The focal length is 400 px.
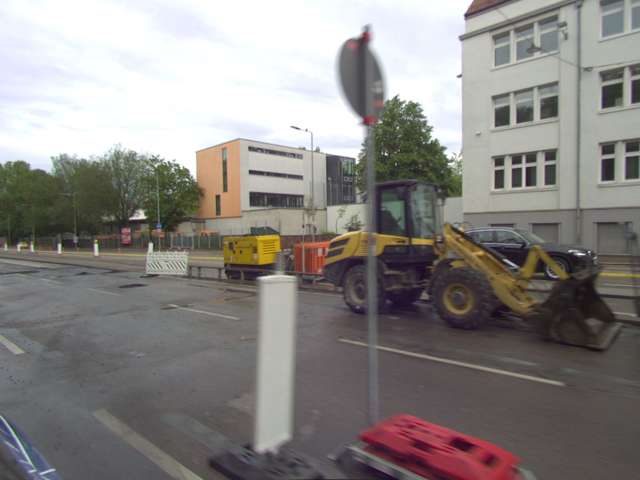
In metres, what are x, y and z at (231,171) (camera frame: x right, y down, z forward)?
(-12.02, -9.04, 54.71)

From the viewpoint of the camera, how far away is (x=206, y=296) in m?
10.9

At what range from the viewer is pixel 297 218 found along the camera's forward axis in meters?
49.9

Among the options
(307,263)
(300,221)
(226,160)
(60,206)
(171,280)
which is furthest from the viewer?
(60,206)

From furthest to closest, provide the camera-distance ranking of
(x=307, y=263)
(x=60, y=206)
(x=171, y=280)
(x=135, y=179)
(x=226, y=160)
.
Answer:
(x=60, y=206)
(x=135, y=179)
(x=226, y=160)
(x=171, y=280)
(x=307, y=263)

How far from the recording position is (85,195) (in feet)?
216

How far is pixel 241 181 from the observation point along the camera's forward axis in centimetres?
5357

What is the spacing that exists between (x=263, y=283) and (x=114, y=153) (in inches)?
2660

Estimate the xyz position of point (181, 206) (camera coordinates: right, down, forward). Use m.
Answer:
(-19.16, -4.56, 56.10)

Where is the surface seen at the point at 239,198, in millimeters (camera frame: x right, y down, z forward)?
(-10745, -5397, 53564)

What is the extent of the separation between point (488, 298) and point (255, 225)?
4037 cm

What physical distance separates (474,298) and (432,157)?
42.2 m

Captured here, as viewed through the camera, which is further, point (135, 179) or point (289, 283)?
point (135, 179)

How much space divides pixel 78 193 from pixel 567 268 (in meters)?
74.3

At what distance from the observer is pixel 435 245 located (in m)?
7.74

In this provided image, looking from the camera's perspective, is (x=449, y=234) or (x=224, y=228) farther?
(x=224, y=228)

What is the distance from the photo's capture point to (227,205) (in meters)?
55.8

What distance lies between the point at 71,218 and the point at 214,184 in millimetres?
39861

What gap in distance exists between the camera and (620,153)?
2047cm

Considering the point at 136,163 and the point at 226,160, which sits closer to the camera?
the point at 226,160

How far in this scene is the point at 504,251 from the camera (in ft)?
22.5

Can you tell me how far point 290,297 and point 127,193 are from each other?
66.5 meters

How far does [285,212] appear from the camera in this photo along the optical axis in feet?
159
